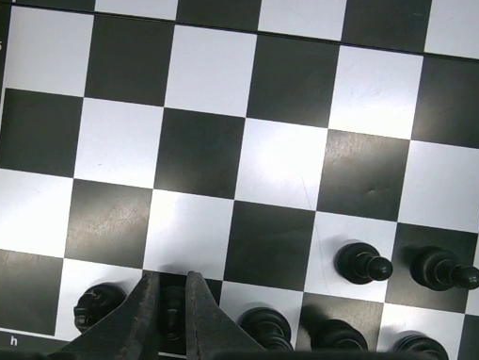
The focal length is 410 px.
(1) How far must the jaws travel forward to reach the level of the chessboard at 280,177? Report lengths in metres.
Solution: 0.034 m
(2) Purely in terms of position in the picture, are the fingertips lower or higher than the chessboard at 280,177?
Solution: lower
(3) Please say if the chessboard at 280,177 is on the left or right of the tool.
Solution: right
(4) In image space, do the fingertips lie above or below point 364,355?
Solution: above
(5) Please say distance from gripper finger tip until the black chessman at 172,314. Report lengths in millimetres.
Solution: 12 mm
